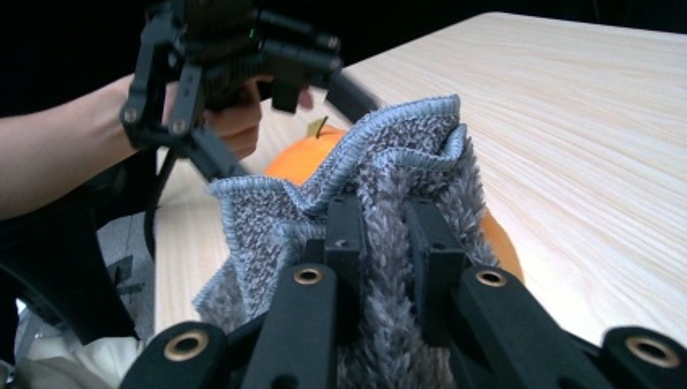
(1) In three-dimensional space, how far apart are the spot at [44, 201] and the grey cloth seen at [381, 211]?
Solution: I'd say 37.2cm.
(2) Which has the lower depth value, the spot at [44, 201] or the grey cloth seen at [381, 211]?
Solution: That's the grey cloth seen at [381, 211].
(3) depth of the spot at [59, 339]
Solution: It's roughly 36.5cm from the lens.
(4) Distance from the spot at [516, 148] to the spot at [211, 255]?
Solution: My estimate is 27.6cm.
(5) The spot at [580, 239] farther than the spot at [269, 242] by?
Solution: Roughly 12.5cm farther from the camera.
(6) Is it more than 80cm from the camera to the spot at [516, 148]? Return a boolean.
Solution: False
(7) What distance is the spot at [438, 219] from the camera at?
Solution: It's roughly 8.3cm from the lens.
